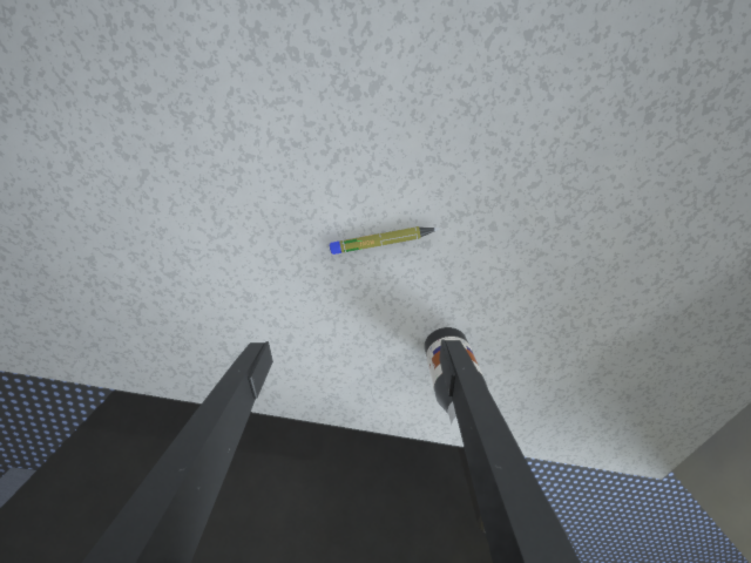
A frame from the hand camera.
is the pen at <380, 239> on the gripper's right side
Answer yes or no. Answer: Yes.
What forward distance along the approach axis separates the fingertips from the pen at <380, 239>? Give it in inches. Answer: 5.4 in.
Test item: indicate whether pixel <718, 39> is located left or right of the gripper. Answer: Right.
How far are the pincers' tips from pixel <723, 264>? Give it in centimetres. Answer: 35.1 cm.
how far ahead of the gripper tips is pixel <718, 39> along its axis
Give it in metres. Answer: 0.150 m.
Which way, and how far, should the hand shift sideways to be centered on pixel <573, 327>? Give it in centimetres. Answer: Right by 20.1 cm.
